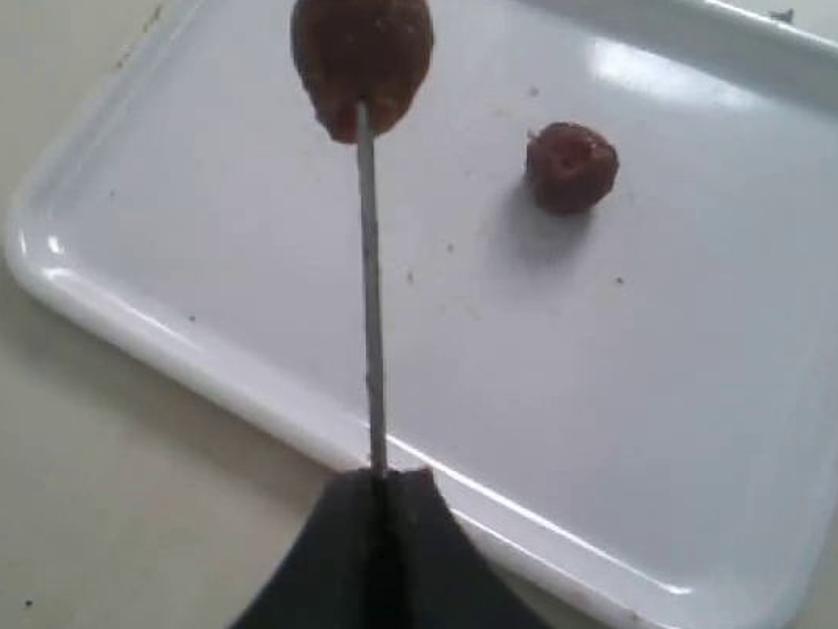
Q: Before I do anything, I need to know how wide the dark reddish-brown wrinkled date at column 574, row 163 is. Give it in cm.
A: Something like 2.6 cm.
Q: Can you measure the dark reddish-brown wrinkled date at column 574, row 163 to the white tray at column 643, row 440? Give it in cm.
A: About 8.2 cm.
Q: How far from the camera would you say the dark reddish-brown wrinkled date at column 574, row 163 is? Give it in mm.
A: I'd estimate 227 mm.
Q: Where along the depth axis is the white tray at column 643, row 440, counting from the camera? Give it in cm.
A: 21.8 cm from the camera.
